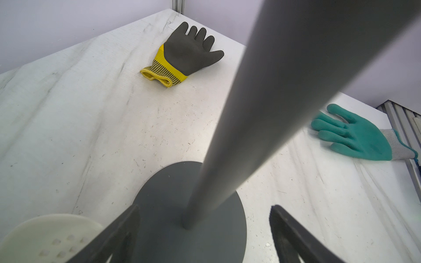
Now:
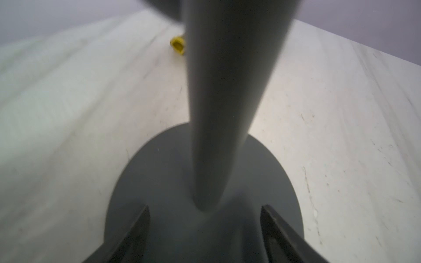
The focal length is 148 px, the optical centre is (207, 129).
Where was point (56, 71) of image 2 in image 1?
[45, 109]
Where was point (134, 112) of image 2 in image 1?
[130, 133]
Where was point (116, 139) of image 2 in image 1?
[123, 154]
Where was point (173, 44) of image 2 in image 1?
[143, 72]
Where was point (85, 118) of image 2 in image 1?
[93, 144]
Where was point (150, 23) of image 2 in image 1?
[114, 49]
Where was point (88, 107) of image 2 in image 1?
[92, 135]
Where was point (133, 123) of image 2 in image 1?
[132, 141]
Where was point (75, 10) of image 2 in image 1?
[35, 42]
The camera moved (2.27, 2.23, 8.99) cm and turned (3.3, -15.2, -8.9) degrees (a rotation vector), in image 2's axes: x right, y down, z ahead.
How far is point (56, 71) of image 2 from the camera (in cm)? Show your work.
In image 1: (45, 109)
Lens distortion: small
Corrected for the turn = (45, 109) rotated by (-3.3, 15.2, 8.9) degrees = (117, 104)
Disparity in x = 117 - 56 = 61 px
Pixels from centre = 117 - 207 = -90 px
Depth = (focal length · move right - pixels from centre · move ahead) / disparity = (148 · 2.27 - (-90) · 8.99) / 61 = (335.96 - (-809.1)) / 61 = 1145.06 / 61 = 18.8 cm
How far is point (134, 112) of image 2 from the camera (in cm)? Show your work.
In image 1: (130, 133)
Lens distortion: small
Corrected for the turn = (130, 133) rotated by (-3.3, 15.2, 8.9) degrees = (174, 133)
Disparity in x = 174 - 134 = 40 px
Pixels from centre = 174 - 207 = -33 px
Depth = (focal length · move right - pixels from centre · move ahead) / disparity = (148 · 2.27 - (-33) · 8.99) / 40 = (335.96 - (-296.67)) / 40 = 632.63 / 40 = 15.8 cm
